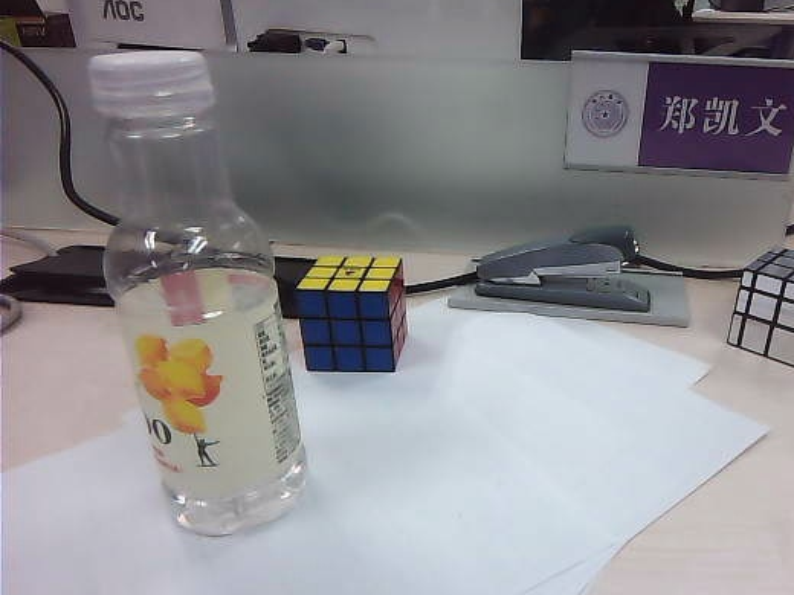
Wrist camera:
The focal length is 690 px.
Question: What's the biggest dimension of the bottle? No need to be exact.
Answer: That's around 0.20 m.

Question: Could you estimate how far the paper is from the camera? No need to be exact.
Answer: The camera is 0.34 m from the paper.

Question: Work out how far the coloured cube is from the camera's viewpoint. No need to be exact.
Answer: The coloured cube sits about 0.42 m away.

